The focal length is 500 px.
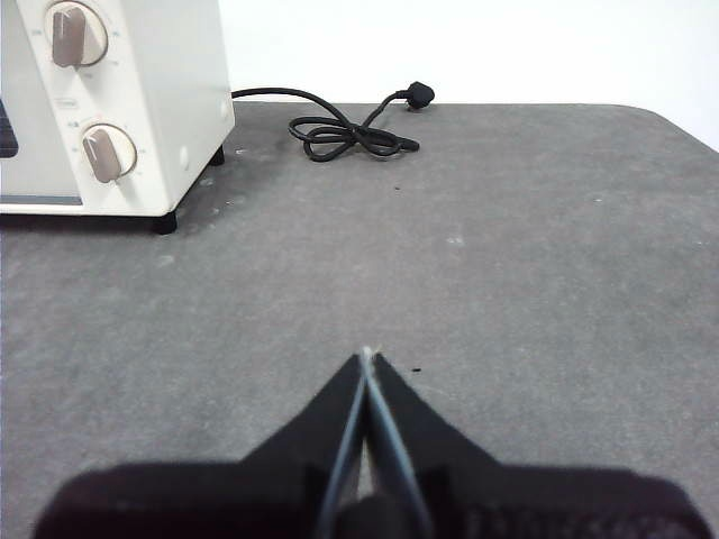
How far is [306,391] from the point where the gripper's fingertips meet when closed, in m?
0.154

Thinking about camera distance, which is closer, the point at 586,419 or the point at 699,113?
the point at 586,419

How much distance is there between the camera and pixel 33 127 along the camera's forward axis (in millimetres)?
348

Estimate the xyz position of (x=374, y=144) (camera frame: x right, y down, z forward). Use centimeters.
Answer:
(0.7, -13.8, 56.6)

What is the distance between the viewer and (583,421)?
0.264 meters

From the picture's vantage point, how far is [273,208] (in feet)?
1.504

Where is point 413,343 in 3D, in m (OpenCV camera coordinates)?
(0.028, 0.047, 0.312)

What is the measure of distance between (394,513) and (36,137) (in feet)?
1.238

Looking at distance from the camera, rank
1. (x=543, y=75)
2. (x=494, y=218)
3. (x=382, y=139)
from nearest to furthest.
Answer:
(x=494, y=218) < (x=382, y=139) < (x=543, y=75)

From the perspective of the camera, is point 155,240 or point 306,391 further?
point 155,240

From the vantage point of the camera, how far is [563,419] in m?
0.265

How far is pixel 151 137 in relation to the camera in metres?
0.349

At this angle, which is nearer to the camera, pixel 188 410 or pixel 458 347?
pixel 188 410

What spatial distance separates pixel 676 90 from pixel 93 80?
737mm

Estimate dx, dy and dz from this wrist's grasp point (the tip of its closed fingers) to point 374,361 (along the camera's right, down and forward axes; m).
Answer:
(0.002, -0.003, -0.011)

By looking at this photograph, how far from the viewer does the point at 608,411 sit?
0.885 feet

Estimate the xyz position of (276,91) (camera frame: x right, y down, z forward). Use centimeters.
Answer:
(-10.3, -19.8, 57.1)

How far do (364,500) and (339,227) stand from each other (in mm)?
342

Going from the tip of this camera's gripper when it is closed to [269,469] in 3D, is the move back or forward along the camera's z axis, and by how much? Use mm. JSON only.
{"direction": "back", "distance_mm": 77}

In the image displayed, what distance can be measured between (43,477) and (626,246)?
16.34 inches

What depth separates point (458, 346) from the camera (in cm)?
30.9

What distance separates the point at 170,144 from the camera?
0.378 metres

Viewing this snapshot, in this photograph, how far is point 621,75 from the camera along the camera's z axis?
710mm

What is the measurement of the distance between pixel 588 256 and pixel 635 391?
14.0cm

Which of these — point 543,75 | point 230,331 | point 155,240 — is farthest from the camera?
point 543,75

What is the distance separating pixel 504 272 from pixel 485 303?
0.044 metres

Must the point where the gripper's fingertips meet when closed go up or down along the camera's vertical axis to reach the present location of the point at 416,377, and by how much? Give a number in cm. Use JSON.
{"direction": "down", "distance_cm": 3.7}
